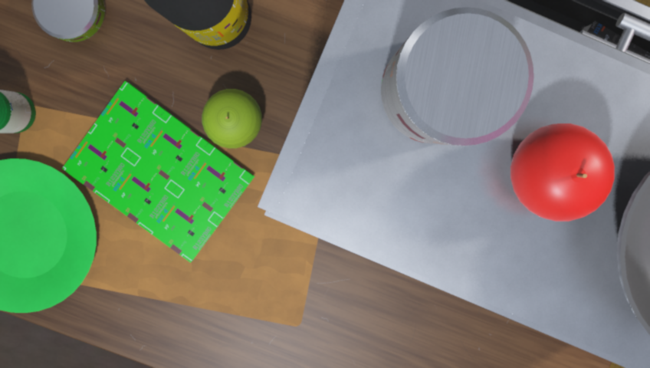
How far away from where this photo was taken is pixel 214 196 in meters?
0.873

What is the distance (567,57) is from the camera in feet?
1.496

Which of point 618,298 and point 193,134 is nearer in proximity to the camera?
point 618,298

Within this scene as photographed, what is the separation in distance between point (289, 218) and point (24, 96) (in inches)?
22.16

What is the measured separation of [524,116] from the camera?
1.506 ft

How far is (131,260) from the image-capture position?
0.890m

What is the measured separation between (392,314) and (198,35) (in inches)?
17.58

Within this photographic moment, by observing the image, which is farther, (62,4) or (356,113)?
(62,4)

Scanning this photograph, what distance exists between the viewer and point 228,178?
2.859ft

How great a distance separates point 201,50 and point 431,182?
0.504m

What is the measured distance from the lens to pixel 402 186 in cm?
46.3

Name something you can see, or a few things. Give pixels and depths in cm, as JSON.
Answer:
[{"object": "book", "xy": [158, 172], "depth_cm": 87.1}]

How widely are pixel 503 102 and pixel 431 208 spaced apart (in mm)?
132

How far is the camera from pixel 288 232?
2.908 ft

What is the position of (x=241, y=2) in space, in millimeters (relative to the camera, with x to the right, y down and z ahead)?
(-97, -211, 759)

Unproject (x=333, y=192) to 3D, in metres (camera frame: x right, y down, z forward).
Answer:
(0.006, 0.006, 0.463)

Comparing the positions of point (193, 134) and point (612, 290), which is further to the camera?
point (193, 134)

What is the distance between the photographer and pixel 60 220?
2.893 ft
